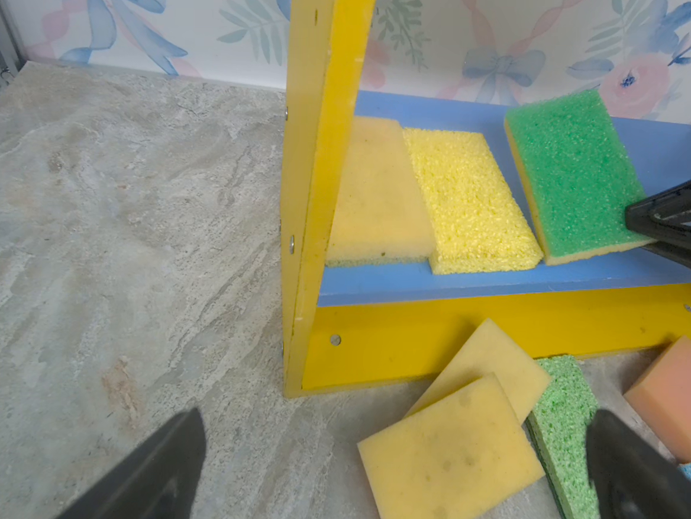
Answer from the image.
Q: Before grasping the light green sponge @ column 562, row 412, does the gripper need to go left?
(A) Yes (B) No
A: (B) No
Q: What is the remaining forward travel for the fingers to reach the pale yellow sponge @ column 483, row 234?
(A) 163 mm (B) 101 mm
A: (A) 163 mm
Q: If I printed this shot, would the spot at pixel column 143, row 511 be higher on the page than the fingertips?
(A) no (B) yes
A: (A) no
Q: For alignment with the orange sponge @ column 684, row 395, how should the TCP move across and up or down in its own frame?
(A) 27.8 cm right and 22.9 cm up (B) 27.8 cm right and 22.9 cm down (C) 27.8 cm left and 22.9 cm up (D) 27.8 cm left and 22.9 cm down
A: (B) 27.8 cm right and 22.9 cm down
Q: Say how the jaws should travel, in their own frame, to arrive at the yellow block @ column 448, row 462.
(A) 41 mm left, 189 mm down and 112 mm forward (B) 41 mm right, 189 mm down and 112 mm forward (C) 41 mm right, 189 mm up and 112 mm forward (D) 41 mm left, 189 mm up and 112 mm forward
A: (B) 41 mm right, 189 mm down and 112 mm forward
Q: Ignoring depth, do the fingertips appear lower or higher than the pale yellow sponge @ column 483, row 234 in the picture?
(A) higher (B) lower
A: (B) lower
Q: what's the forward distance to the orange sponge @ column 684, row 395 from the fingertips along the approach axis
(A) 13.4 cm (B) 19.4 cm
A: (B) 19.4 cm
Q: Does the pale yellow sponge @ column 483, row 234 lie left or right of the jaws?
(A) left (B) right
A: (B) right
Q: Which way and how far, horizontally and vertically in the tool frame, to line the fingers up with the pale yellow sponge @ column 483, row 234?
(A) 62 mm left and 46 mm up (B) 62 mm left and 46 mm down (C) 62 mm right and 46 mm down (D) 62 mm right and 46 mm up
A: (C) 62 mm right and 46 mm down
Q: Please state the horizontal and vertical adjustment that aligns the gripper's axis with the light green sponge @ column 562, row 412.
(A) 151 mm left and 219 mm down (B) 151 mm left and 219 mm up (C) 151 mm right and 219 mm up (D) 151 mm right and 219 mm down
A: (D) 151 mm right and 219 mm down
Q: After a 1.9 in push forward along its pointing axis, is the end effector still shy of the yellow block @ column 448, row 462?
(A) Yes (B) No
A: (A) Yes
